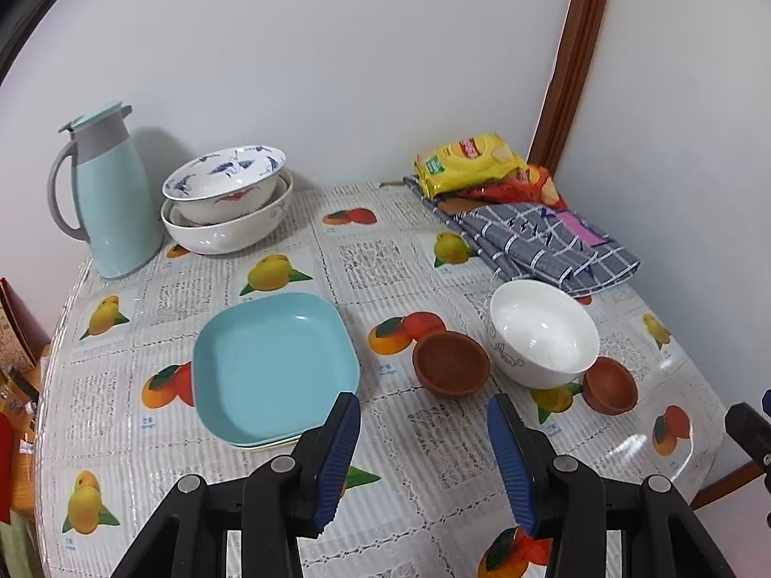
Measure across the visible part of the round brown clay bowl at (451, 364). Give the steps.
Physical size ≈ 7.1 cm
Opposite edges: (413, 364), (489, 364)
Size in pixels = 489 - 413 = 76 px
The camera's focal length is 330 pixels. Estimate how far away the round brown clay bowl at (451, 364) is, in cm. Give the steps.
Distance = focal length × physical size / size in pixels = 330 × 7.1 / 76 = 30.8 cm
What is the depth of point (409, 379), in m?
0.309
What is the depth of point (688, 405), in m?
0.330
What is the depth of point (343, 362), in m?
0.281
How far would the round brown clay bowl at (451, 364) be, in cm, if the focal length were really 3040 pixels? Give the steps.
Distance = focal length × physical size / size in pixels = 3040 × 7.1 / 76 = 284.0 cm
